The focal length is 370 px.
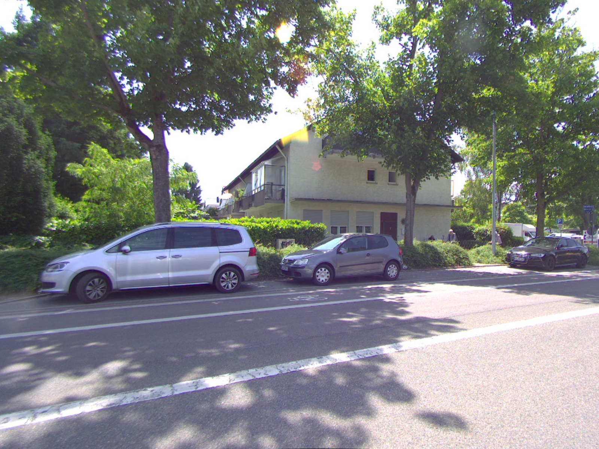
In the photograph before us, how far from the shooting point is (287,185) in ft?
73.1

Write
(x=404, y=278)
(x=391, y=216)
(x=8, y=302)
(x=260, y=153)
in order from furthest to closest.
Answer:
(x=260, y=153)
(x=391, y=216)
(x=404, y=278)
(x=8, y=302)

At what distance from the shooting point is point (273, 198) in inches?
903

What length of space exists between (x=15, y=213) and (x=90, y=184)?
257 cm

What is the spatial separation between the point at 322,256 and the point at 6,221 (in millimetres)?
10856

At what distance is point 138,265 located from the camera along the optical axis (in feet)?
27.9

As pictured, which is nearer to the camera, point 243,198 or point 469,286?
point 469,286

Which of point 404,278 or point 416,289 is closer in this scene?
point 416,289

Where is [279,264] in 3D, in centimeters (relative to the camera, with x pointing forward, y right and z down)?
(1111, -57, 115)

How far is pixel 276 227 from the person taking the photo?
17281 millimetres

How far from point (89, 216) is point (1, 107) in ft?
14.3

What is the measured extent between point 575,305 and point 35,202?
16.3 meters

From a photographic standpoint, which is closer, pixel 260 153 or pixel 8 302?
pixel 8 302

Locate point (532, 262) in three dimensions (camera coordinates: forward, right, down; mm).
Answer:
(15434, 10229, 1585)

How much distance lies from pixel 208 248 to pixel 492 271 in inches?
430

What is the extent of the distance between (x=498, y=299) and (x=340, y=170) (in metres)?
16.6

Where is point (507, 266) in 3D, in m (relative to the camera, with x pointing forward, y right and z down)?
(15.40, 9.04, 1.77)

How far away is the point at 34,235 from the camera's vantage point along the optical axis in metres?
13.1

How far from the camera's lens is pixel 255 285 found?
9.97 meters

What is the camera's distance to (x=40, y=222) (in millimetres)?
14083

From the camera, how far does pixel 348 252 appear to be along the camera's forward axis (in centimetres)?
1104

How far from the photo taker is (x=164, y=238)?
8.77m

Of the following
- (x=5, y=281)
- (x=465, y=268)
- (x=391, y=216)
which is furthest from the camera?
(x=391, y=216)
